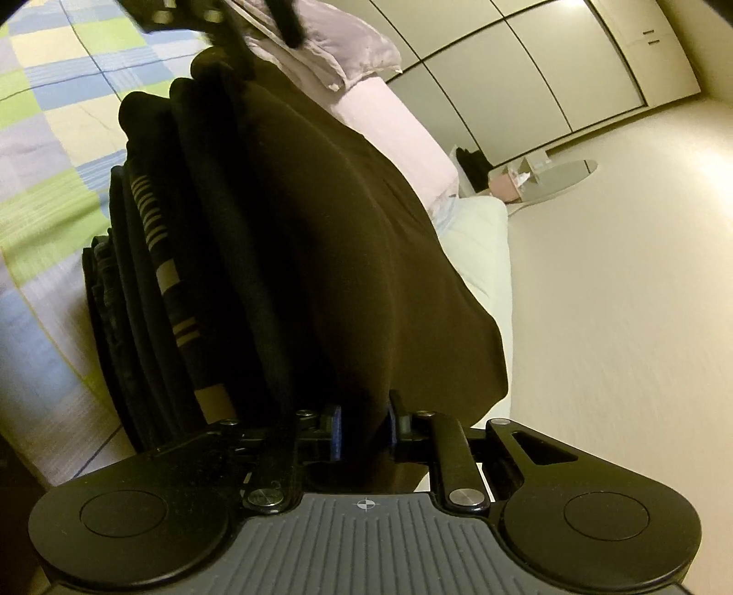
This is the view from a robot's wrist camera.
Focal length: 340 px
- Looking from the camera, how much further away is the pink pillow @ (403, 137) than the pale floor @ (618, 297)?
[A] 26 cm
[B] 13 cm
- [A]
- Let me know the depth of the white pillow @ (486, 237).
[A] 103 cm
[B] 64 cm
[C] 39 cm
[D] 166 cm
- [A]
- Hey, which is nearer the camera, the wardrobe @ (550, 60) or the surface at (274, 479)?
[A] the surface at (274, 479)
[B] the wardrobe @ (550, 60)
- [A]
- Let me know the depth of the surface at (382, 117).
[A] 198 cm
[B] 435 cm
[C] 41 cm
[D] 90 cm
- [D]
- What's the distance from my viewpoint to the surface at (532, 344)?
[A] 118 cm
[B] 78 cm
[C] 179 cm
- [B]
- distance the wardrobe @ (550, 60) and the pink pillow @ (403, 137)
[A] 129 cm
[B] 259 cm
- [A]
